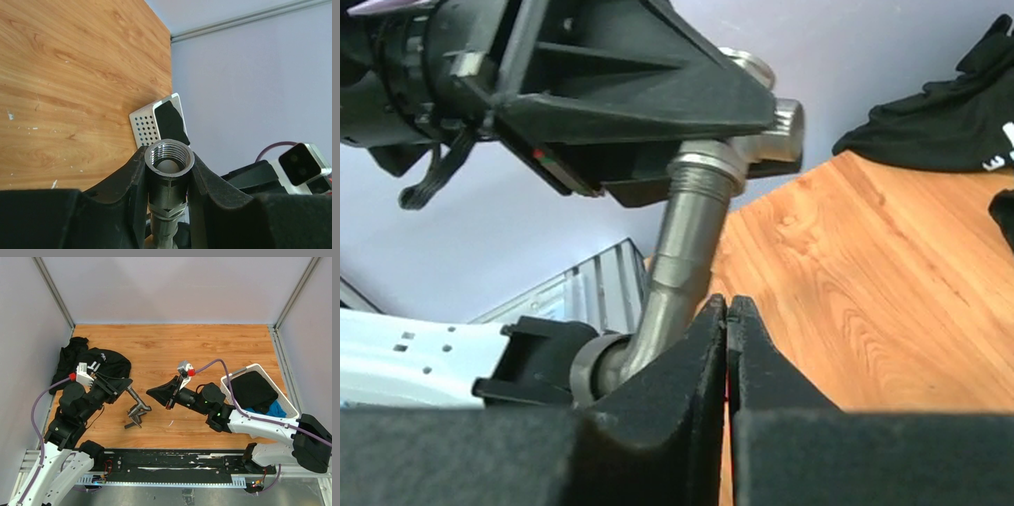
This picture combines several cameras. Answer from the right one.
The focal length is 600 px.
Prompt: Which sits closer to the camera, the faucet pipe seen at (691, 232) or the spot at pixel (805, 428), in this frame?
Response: the spot at pixel (805, 428)

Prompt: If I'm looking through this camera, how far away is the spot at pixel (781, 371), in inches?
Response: ~3.8in

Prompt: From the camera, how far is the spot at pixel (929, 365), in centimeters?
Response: ~42.6cm

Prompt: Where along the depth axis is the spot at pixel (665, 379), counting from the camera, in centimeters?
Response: ~9.5cm

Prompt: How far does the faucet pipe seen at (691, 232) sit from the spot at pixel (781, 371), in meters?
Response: ~0.089m

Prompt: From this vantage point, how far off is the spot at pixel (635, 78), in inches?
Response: ~7.6in

